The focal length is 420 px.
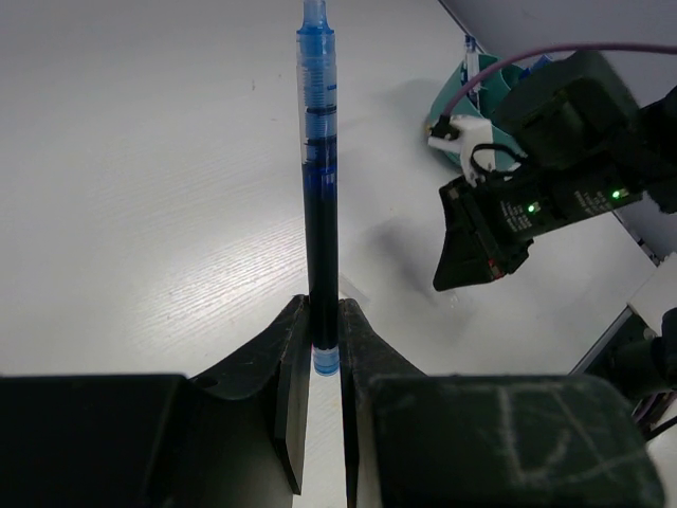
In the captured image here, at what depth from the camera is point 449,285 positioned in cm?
42.8

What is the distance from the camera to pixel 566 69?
272mm

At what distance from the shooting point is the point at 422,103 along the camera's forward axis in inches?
24.24

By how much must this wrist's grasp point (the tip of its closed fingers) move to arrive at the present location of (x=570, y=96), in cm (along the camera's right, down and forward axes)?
(15.6, -12.3, 12.0)

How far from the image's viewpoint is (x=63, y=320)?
1.083 ft

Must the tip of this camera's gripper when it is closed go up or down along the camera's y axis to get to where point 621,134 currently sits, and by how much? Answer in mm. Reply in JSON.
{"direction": "up", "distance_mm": 99}

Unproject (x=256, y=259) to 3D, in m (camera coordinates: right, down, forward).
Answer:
(-0.085, 0.000, 0.414)

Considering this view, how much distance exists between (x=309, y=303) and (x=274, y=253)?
0.294 metres

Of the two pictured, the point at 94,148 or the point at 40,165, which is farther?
the point at 94,148

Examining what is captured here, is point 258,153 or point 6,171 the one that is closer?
point 6,171

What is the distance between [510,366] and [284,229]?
30.1 centimetres

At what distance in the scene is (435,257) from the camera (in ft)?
1.639

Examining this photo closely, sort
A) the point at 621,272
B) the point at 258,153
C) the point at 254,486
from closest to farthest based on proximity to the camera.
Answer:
the point at 254,486, the point at 258,153, the point at 621,272

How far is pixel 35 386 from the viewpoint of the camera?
0.034 metres

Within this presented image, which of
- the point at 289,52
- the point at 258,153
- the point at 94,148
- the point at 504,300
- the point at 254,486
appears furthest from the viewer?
the point at 289,52

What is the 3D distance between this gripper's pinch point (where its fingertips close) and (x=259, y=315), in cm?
25.5

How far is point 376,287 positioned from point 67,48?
41.6cm

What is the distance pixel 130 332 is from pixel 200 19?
16.12 inches

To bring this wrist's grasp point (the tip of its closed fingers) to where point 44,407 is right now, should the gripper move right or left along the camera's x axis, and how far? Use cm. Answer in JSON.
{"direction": "left", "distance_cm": 1.8}

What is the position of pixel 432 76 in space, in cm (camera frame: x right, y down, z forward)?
(14.4, -29.1, 65.4)

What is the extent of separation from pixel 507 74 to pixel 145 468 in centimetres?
60.4

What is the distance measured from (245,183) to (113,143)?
0.134 meters

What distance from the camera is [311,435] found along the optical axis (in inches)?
14.32

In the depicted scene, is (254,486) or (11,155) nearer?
(254,486)

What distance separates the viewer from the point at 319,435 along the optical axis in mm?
366

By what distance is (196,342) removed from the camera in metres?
0.361

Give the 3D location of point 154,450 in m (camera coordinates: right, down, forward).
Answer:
(-0.016, 0.016, 0.035)
